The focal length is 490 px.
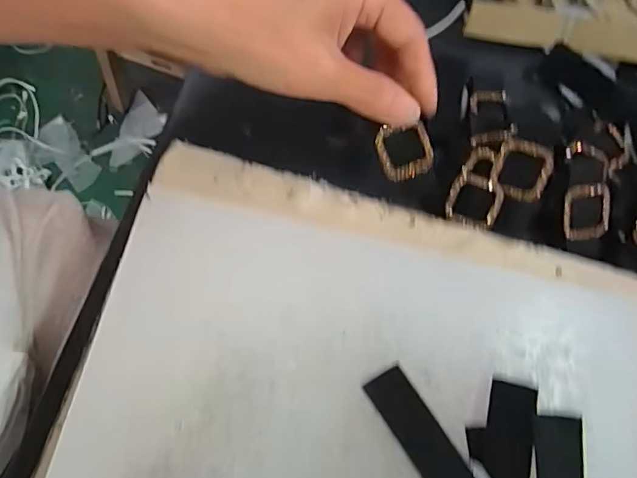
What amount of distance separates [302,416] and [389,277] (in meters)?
0.076

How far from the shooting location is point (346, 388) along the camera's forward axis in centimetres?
22.0

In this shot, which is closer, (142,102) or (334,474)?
(334,474)

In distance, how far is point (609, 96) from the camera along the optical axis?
0.995 feet

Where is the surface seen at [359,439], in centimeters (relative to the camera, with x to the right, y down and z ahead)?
(1.8, 8.9, 21.5)

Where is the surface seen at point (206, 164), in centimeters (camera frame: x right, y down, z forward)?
(-6.1, -4.1, 26.6)

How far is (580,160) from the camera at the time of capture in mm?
276

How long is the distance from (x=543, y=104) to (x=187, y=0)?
22.9cm

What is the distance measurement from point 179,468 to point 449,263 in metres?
0.156

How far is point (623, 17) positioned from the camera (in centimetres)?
31.1

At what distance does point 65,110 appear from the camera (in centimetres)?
109.9

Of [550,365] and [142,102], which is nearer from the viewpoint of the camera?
[550,365]

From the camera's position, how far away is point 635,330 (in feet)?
0.808

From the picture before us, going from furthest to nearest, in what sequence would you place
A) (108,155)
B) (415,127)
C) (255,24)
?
(108,155), (415,127), (255,24)

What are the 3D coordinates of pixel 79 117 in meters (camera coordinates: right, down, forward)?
(-0.538, -0.275, 1.097)

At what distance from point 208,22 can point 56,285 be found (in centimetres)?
24.4

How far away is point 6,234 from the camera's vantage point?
362 mm

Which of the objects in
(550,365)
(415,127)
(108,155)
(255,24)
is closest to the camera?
(255,24)

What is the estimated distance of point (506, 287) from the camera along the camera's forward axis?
239 millimetres

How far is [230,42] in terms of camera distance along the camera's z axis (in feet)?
0.705

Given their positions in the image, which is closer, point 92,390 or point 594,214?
point 92,390

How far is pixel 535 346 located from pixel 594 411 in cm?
4.1

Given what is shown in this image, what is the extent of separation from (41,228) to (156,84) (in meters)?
0.808
